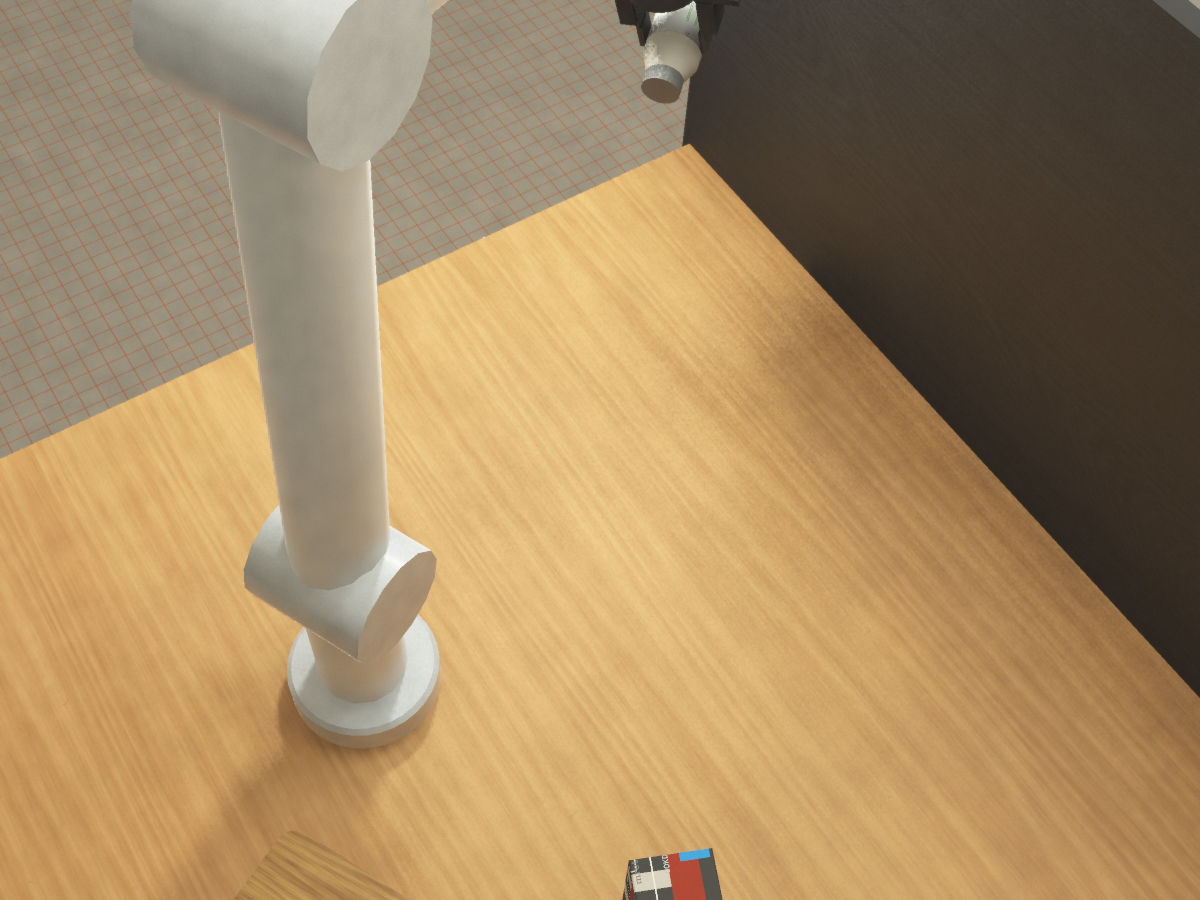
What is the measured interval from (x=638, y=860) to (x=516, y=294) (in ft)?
2.289

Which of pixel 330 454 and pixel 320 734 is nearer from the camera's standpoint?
pixel 330 454

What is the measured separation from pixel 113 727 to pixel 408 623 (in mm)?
288

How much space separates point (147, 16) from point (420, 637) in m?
0.640

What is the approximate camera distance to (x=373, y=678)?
44.16 inches

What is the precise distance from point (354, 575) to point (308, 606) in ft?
0.149

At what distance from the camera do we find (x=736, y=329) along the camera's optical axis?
55.67 inches

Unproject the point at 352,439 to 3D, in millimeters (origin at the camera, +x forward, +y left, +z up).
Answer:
(875, 149, 6)

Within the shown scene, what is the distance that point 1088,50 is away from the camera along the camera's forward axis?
99.6 cm

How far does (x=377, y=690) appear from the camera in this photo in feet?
3.747

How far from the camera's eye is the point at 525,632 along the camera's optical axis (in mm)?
1230

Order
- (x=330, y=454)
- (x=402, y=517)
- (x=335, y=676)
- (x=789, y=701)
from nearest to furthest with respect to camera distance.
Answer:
(x=330, y=454), (x=335, y=676), (x=789, y=701), (x=402, y=517)

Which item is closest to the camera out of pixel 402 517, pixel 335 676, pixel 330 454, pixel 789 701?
pixel 330 454

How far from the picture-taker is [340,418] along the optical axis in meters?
0.853

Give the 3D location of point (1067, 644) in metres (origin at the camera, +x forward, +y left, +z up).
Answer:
(1.242, -0.399, -0.166)

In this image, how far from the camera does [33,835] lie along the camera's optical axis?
1122 millimetres

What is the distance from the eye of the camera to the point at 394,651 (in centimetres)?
111.8

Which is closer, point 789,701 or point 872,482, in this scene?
point 789,701

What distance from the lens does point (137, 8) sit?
65.2 cm

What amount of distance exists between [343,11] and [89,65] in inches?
94.48

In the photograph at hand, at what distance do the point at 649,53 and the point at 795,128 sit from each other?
0.967 ft

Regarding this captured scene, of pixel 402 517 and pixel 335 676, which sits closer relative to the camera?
pixel 335 676

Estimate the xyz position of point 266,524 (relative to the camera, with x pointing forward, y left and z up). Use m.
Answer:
(1.015, 0.232, -0.052)
